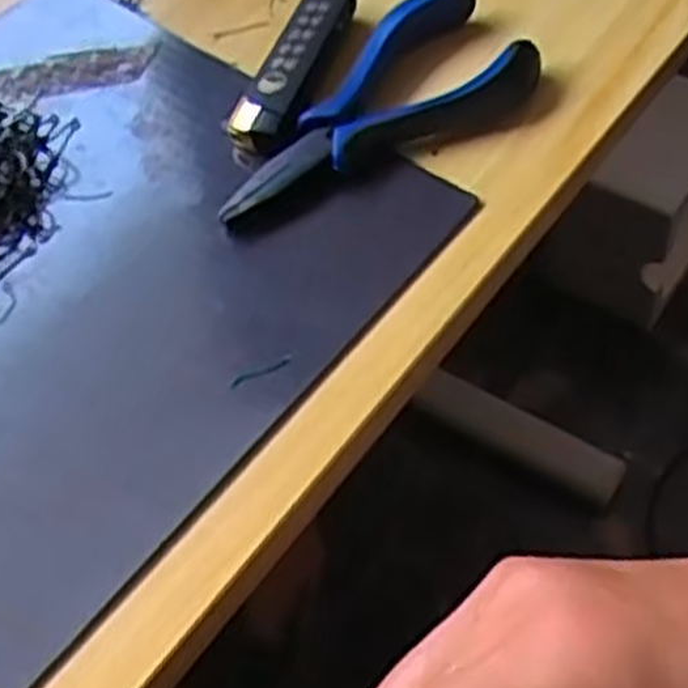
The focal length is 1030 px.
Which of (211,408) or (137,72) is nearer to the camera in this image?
(211,408)

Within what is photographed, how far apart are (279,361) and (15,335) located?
7.9 cm

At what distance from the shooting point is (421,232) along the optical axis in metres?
0.326

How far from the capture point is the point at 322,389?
0.968 ft

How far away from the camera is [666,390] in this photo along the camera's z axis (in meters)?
1.244

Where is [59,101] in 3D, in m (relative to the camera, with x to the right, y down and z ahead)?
(-0.099, -0.085, 0.365)

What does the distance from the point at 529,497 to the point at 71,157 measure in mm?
875

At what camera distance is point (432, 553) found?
111.7cm

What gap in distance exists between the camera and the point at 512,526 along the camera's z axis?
1.125m

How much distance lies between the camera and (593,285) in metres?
1.234

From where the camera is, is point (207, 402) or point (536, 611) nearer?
point (536, 611)

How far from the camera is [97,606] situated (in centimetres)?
26.9

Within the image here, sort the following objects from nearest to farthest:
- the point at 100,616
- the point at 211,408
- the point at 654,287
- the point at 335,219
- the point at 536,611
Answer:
the point at 536,611 < the point at 100,616 < the point at 211,408 < the point at 335,219 < the point at 654,287

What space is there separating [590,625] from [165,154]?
8.12 inches

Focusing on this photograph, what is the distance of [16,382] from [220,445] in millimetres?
64

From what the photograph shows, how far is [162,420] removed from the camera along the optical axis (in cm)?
29.2

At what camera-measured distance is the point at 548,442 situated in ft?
3.839

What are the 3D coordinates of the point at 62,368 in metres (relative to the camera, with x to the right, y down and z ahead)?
(-0.079, 0.006, 0.305)

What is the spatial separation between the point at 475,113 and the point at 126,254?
122 millimetres

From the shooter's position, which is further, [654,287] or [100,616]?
[654,287]

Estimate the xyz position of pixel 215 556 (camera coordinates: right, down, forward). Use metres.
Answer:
(-0.032, 0.053, 0.272)

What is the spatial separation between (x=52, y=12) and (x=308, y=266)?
0.533ft

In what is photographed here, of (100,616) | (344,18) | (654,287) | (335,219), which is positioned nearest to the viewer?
(100,616)
